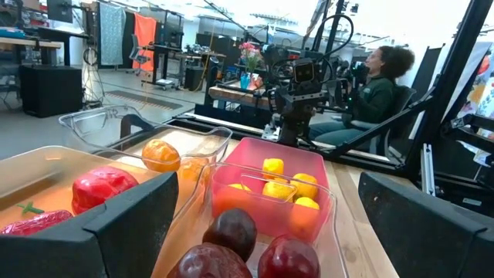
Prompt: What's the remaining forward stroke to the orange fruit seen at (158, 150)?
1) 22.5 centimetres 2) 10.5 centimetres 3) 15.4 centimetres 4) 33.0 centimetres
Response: 4

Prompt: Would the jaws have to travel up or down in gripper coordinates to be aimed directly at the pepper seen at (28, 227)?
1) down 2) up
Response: 1

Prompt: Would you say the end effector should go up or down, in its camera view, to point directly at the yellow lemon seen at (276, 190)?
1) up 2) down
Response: 2

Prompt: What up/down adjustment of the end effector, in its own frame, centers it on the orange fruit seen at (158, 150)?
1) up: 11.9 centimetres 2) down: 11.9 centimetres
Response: 2

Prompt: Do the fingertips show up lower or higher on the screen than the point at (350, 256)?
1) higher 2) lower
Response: 1

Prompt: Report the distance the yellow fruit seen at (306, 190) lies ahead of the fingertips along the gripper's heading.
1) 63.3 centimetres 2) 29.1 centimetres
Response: 2

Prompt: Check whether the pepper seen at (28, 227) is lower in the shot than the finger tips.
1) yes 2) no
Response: 1

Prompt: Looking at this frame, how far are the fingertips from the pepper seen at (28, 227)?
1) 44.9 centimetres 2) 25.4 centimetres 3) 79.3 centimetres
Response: 2

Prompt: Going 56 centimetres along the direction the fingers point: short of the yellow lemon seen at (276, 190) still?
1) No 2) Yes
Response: 1

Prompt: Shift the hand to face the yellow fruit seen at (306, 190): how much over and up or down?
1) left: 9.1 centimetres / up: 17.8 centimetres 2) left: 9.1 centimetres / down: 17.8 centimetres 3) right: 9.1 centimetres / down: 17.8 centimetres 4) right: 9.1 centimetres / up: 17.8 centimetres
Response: 3

